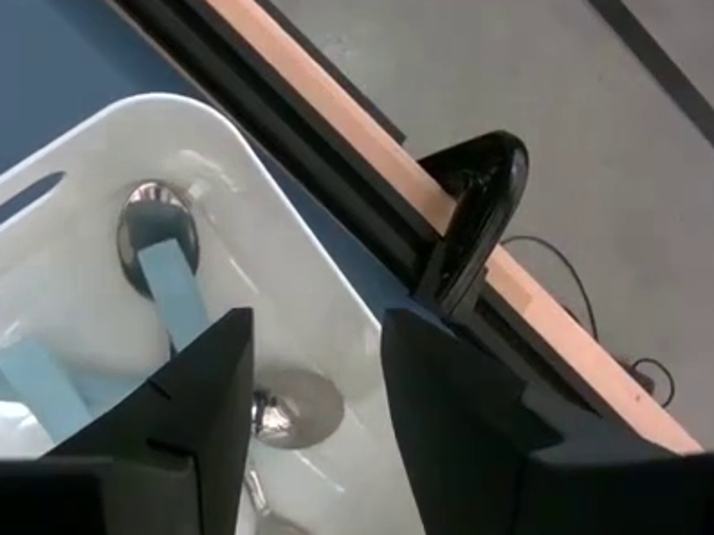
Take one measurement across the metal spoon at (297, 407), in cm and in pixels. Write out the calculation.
True size ≈ 2.9 cm
Opposite edges: (297, 370), (297, 447)
Size in the image = 447 − 370 = 77 px
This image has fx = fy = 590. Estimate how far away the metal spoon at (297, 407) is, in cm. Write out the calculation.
Depth = focal length × true size / size in the image = 590 × 2.9 / 77 = 22.2 cm
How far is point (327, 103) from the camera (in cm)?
23.5
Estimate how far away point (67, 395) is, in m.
0.205
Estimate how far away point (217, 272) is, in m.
0.218
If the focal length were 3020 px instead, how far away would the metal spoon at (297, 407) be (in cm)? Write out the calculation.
Depth = focal length × true size / size in the image = 3020 × 2.9 / 77 = 113.7 cm
